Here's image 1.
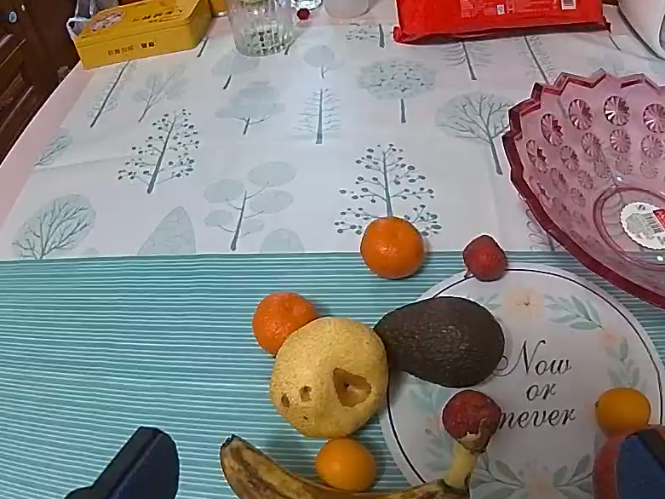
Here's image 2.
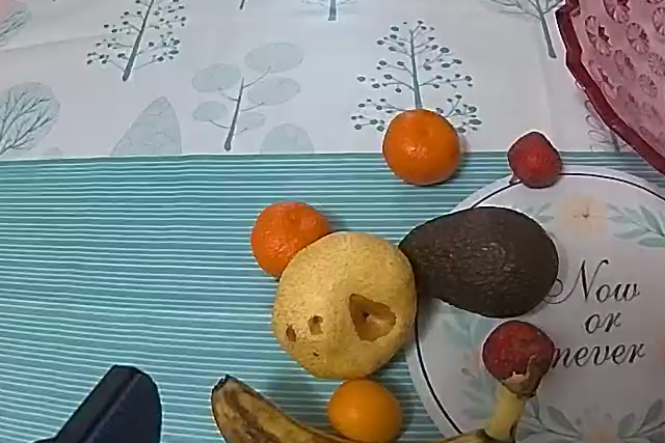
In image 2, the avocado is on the right.
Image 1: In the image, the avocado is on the right.
